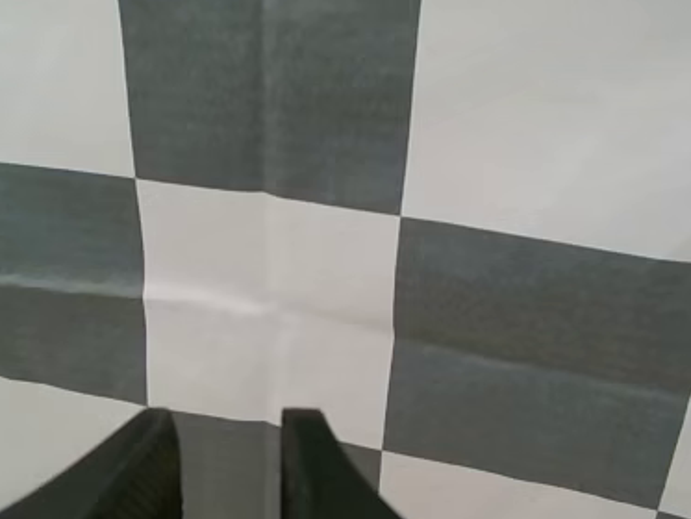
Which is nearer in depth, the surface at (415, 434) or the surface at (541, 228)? surface at (541, 228)
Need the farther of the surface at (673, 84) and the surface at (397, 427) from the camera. surface at (397, 427)
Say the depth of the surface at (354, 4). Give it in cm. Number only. 34.1
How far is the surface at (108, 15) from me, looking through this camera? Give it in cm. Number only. 36.9
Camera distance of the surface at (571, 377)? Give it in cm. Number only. 39.1
